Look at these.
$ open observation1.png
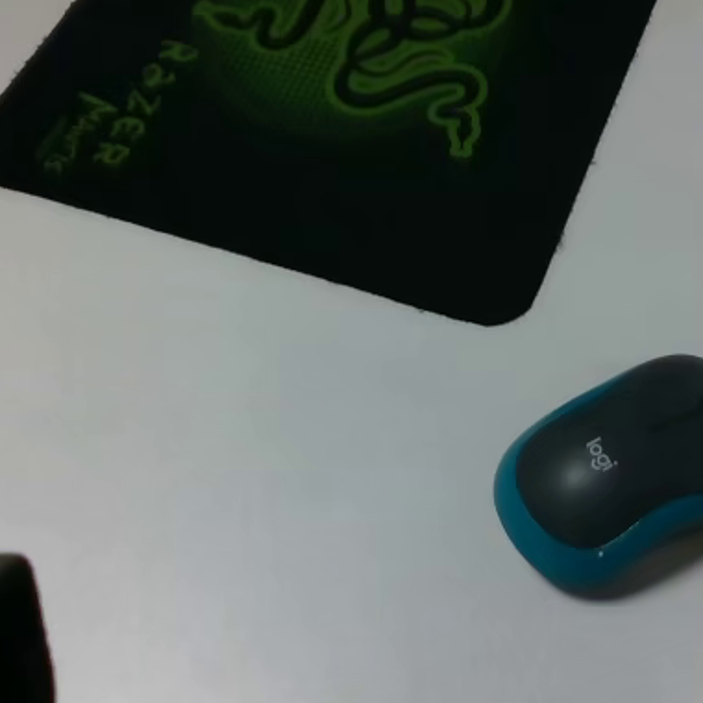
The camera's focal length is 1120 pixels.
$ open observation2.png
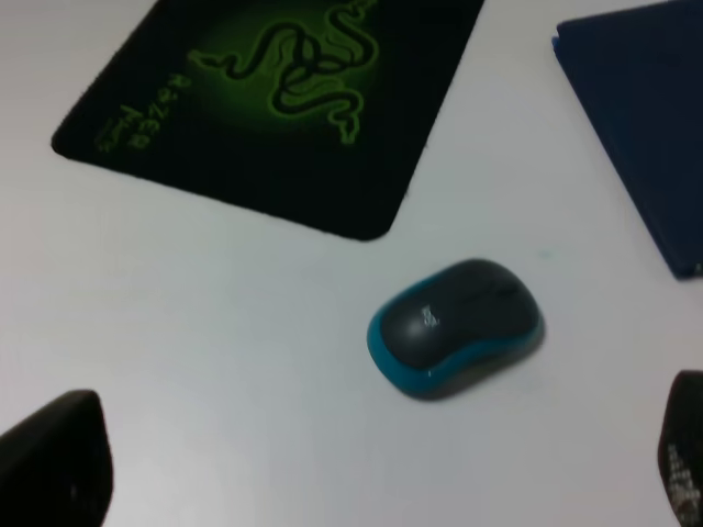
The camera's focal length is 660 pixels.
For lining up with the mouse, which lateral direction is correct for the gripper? Right.
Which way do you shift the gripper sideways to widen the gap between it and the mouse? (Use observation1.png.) Left.
